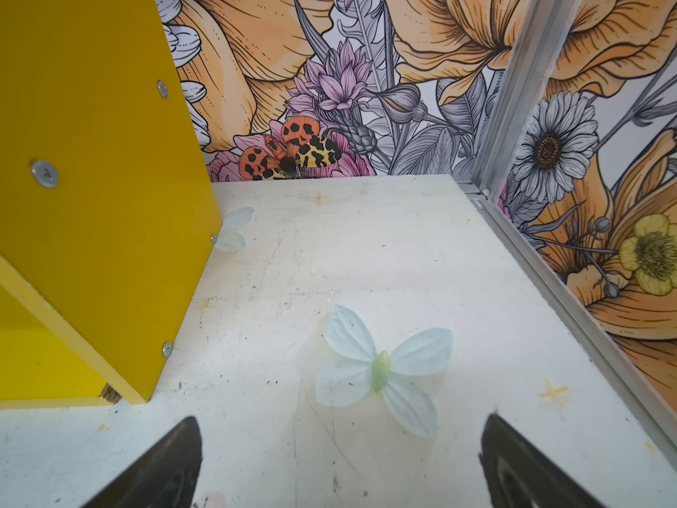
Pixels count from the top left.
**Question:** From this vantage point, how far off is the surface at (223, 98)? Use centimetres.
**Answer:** 37.8

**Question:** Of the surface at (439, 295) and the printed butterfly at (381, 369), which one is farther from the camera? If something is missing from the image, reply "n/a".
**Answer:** surface at (439, 295)

